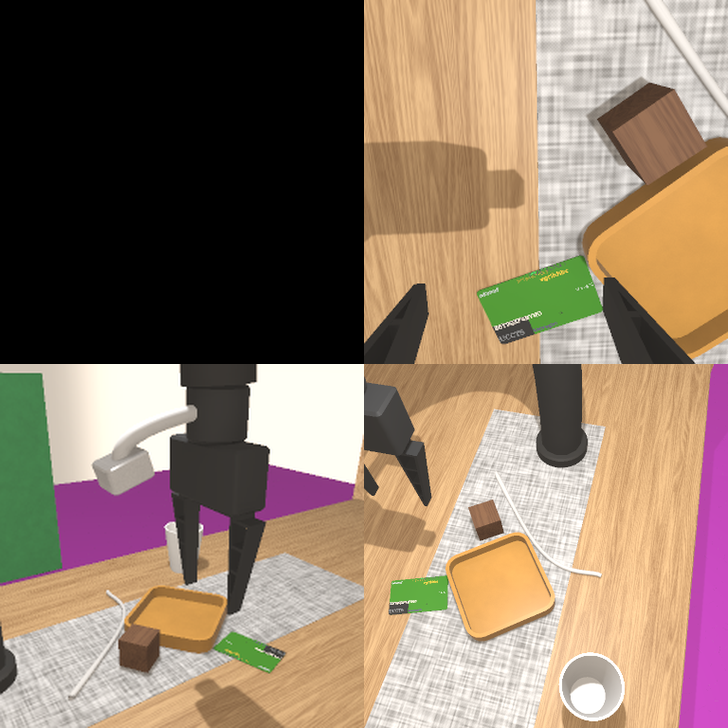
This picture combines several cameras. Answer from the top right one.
Query: I need to know: is the spot at [503, 356] nearer the camera than the cube near [653, 131] is?
Result: no
Query: is the spot at [709, 336] behind the spot at [387, 195] depth-wise
Result: yes
Query: Please estimate how far the tray near [706, 246] lies from the cube near [653, 131]. (in centimeters) Number only.
Result: 12.0
Query: The spot at [387, 195] is how far from the card near [541, 300], in centimeters? Number only.
Result: 13.9
Query: What is the distance between the camera and the spot at [562, 238], in centimeters? Number only.
Result: 29.5
Query: depth check: the card near [541, 300] beyond the spot at [618, 47]?
Result: yes
Query: Which one is closer up, the spot at [633, 20] or the tray near [706, 246]?
Result: spot at [633, 20]
